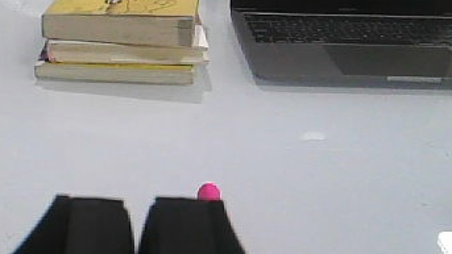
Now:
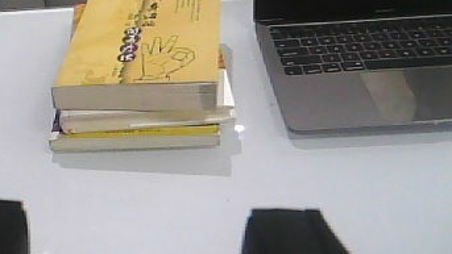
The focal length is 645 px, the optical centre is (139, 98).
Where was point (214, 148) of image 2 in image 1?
[187, 85]
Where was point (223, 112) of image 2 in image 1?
[197, 53]
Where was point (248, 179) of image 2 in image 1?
[217, 107]
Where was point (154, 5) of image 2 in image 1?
out of view
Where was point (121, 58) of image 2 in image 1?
[108, 1]
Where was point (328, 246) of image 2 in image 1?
on the gripper
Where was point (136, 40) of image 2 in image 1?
out of view
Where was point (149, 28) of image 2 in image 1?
out of view
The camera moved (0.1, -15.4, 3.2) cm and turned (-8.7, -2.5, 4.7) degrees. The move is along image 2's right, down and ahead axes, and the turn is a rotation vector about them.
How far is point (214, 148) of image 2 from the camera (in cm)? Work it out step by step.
Match in image 1: (187, 85)
Lens distortion: small
With the camera's turn undone = (187, 85) rotated by (8.7, 2.5, -4.7) degrees = (211, -19)
Shift in y = -19 - 148 = -167 px
Pixels from centre = -19 - 98 = -117 px
Depth = (focal length * move down - pixels from centre * move ahead) / shift = (645 * (-15.4) - (-117) * 3.2) / (-167) = (-9933 - (-374.4)) / (-167) = -9558.6 / (-167) = 57.2 cm
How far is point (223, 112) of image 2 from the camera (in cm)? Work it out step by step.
Match in image 1: (197, 53)
Lens distortion: small
With the camera's turn undone = (197, 53) rotated by (8.7, 2.5, -4.7) degrees = (219, -54)
Shift in y = -54 - 112 = -166 px
Pixels from centre = -54 - 98 = -152 px
Depth = (focal length * move down - pixels from centre * move ahead) / shift = (645 * (-15.4) - (-152) * 3.2) / (-166) = (-9933 - (-486.4)) / (-166) = -9446.6 / (-166) = 56.9 cm
